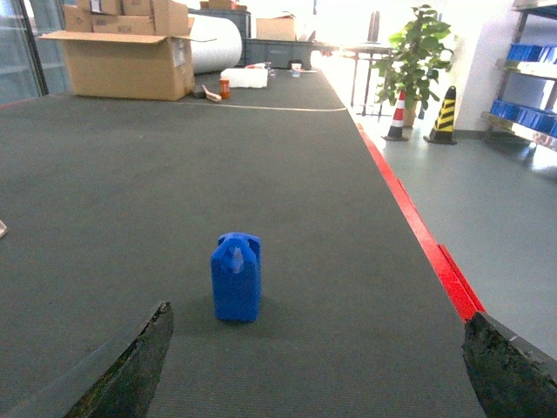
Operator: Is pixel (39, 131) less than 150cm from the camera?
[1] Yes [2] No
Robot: 1
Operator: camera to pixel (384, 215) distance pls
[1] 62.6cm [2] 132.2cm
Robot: 1
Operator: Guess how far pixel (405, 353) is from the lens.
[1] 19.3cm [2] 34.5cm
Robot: 2
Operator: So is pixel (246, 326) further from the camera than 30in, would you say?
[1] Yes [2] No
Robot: 2
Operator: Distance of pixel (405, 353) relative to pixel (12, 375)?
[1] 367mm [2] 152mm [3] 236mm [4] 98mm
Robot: 1
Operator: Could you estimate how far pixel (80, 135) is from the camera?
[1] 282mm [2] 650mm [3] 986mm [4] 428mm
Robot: 3
